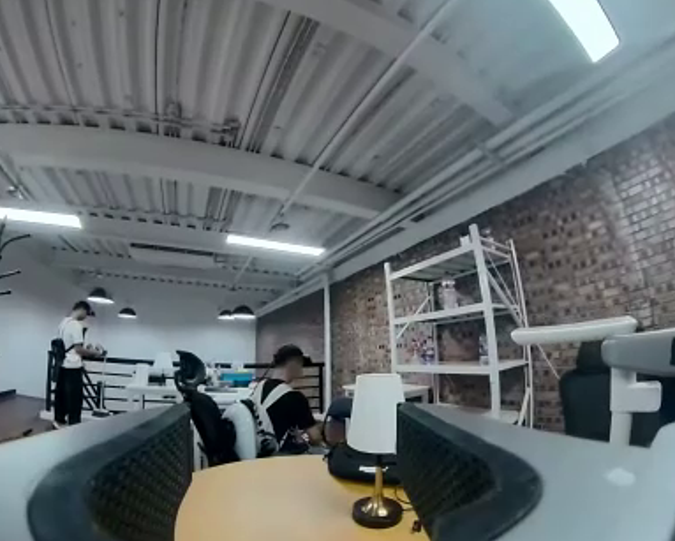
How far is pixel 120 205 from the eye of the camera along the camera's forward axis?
265.9 cm

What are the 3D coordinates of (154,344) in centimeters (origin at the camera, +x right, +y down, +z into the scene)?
(-312.9, 128.0, 378.7)

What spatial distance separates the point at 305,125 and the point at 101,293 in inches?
171.81

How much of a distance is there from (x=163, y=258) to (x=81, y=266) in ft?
6.081

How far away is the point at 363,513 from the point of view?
503 millimetres

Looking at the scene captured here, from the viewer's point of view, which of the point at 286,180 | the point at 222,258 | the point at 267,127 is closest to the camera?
the point at 267,127

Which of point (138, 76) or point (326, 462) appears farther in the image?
point (138, 76)

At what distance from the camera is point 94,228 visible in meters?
2.857

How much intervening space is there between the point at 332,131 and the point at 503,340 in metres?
2.234

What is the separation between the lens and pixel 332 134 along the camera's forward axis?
2.167m

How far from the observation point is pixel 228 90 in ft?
5.252

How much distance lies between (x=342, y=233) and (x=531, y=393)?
10.020 ft

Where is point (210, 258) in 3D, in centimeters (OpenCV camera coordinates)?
(-201.2, -21.4, 391.2)

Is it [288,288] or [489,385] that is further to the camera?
[288,288]

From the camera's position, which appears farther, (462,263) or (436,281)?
(436,281)

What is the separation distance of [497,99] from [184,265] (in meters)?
4.355

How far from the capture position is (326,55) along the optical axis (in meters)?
1.456

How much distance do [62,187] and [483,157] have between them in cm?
435.5

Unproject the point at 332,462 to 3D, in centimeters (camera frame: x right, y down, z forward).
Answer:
(0.2, 66.3, 79.3)

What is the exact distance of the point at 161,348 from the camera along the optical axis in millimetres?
3834

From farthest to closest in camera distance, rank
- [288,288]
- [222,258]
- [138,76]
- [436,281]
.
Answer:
[288,288], [222,258], [436,281], [138,76]

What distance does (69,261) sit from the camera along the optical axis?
10.896 ft

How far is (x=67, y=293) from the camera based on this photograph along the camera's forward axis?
3.373m
